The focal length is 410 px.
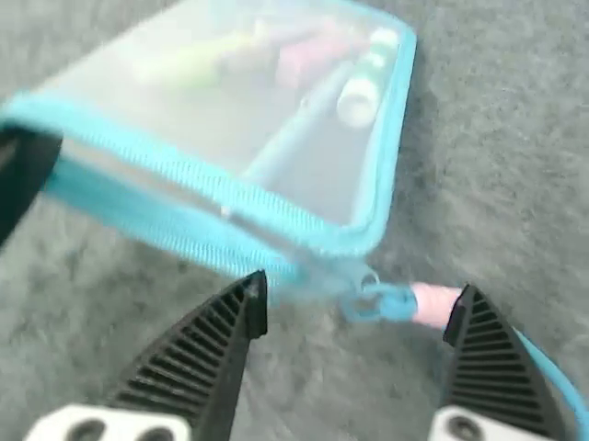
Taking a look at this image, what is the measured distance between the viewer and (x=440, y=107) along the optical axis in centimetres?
26.7

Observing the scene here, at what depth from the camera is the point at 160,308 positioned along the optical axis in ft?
0.709

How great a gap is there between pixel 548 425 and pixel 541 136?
225mm

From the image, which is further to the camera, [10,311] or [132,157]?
[10,311]

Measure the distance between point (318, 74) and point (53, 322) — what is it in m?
0.208

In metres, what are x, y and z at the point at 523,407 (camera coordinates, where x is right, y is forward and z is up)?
(0.043, 0.081, -0.037)

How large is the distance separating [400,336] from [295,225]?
0.104 m

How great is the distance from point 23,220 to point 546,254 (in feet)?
0.948

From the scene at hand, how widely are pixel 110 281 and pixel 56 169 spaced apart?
0.086 metres

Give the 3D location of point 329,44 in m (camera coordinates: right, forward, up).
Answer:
(0.017, 0.278, 0.118)

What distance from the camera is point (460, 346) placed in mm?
100

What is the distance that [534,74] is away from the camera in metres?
0.277

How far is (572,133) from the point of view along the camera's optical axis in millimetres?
259

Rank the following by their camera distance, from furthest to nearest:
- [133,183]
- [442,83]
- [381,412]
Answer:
1. [442,83]
2. [381,412]
3. [133,183]

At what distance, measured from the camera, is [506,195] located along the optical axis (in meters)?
0.237

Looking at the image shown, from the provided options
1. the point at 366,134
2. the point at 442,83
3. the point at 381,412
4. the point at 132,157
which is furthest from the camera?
the point at 442,83

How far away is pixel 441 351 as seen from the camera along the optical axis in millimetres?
207

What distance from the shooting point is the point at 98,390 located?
0.204 meters

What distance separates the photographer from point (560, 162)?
0.813 feet

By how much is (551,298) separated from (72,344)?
246mm

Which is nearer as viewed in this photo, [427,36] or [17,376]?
[17,376]

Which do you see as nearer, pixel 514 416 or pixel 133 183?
pixel 514 416

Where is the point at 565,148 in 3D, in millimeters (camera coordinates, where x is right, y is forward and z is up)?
(159, 253, 44)
